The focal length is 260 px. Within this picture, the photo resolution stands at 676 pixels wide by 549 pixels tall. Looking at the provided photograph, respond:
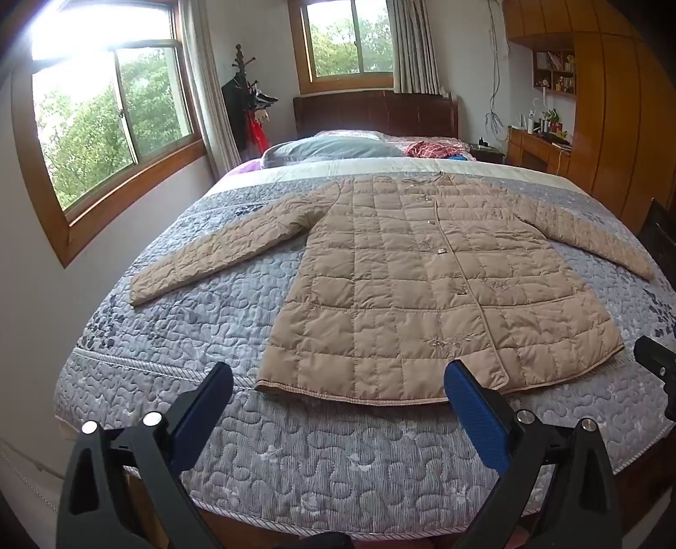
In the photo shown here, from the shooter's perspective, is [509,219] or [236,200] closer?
[509,219]

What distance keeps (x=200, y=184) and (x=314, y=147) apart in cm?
106.8

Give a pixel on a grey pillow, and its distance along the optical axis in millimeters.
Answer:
[330,149], 1105 millimeters

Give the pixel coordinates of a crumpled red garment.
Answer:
[433, 149]

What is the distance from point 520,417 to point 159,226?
171.7 centimetres

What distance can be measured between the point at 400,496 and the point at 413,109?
2933 millimetres

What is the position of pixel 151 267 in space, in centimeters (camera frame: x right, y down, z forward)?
(-39.1, -2.0, 45.1)

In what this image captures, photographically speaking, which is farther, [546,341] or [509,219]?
[509,219]

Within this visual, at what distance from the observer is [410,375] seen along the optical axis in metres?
0.230

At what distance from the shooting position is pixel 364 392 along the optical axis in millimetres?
225

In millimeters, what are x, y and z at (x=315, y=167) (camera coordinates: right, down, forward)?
(-75, -357, 825)

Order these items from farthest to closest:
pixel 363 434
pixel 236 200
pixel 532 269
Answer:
pixel 236 200
pixel 532 269
pixel 363 434

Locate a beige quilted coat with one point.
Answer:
(407, 292)

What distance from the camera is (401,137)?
2.360 metres

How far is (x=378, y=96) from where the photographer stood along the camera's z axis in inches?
87.81

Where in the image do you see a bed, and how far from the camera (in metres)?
(322, 466), 0.188 metres

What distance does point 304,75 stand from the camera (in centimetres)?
222.1

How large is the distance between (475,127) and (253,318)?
10.143ft

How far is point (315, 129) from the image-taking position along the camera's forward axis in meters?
2.498

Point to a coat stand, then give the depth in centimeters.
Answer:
[249,100], 185.2 centimeters

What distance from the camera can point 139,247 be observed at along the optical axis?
3.760 feet

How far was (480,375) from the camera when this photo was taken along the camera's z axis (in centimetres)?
21.2
